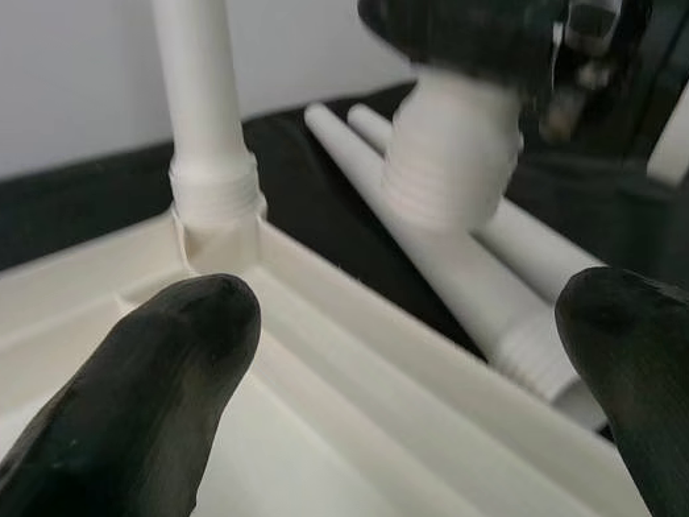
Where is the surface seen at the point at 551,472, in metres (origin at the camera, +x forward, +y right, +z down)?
(0.183, 0.071, 0.074)

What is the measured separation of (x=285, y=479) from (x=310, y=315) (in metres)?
0.081

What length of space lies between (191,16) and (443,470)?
22.8 cm

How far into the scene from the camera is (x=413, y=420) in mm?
210

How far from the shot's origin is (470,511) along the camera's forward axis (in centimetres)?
18.2

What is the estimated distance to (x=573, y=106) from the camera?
127mm

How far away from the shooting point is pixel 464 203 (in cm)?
17.6

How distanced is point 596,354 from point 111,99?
17.09 inches

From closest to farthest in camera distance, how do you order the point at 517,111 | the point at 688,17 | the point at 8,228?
the point at 688,17 → the point at 517,111 → the point at 8,228

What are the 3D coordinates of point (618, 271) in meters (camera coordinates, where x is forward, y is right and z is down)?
(0.090, 0.047, 0.002)

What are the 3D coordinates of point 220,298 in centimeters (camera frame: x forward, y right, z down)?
(8.7, -2.0, 0.6)

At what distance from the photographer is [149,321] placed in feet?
0.244

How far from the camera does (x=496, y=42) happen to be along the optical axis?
0.132 m

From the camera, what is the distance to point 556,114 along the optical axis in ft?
0.429

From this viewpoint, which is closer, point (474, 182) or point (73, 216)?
point (474, 182)

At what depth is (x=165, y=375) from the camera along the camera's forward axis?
66 millimetres

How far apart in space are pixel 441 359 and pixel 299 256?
94 millimetres

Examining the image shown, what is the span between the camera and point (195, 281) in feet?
0.308

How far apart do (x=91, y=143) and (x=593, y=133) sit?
16.04 inches

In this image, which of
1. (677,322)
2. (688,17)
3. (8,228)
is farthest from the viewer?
(8,228)

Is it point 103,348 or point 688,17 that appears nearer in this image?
point 103,348

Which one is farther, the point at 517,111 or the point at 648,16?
the point at 517,111
